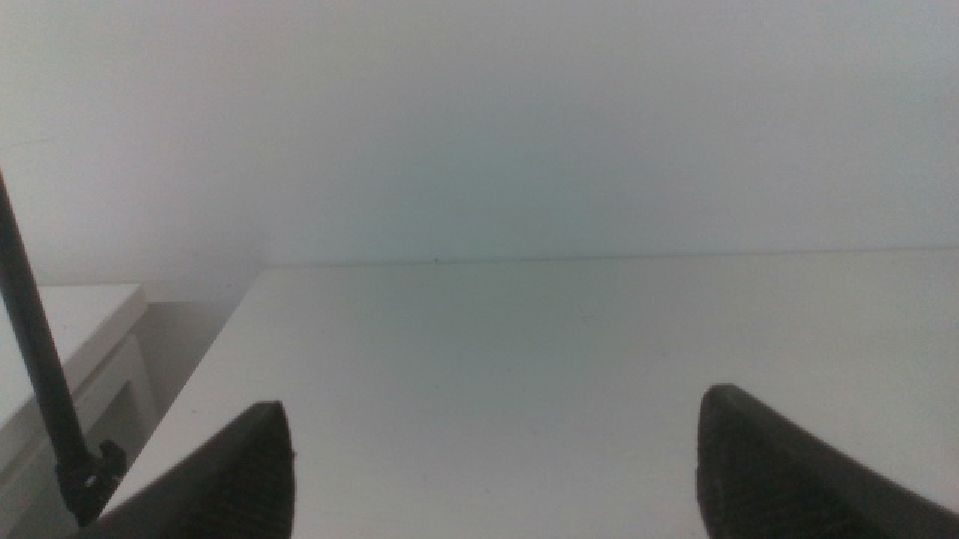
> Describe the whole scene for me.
A mostly bare, pale surface stretches back to a plain light wall, with two dark gripper fingers showing at the bottom of the view. On the left, a dark rod slants down in front of a white piece of furniture.
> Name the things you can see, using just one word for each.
Table, wall, rod, gripper, furniture
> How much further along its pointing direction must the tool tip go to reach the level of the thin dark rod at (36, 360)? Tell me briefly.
Around 11.3 in to go.
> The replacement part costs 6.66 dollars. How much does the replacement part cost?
The replacement part costs 6.66 dollars.
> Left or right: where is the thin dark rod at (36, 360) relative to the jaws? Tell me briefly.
Left, as far as I can tell.
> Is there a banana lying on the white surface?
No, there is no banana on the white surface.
